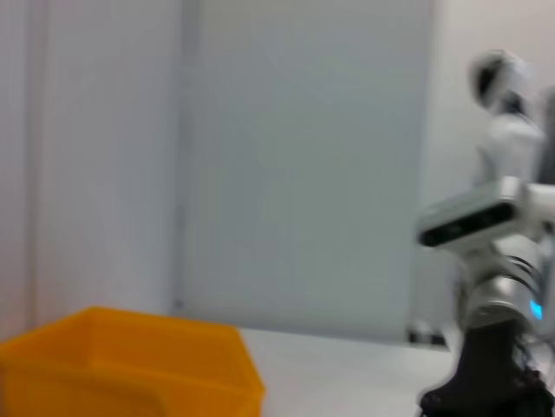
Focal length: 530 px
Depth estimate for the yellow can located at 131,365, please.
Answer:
57.4 cm
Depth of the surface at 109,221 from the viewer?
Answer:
71.1 cm
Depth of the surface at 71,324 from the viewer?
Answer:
58.1 cm
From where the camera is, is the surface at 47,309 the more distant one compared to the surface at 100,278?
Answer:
no
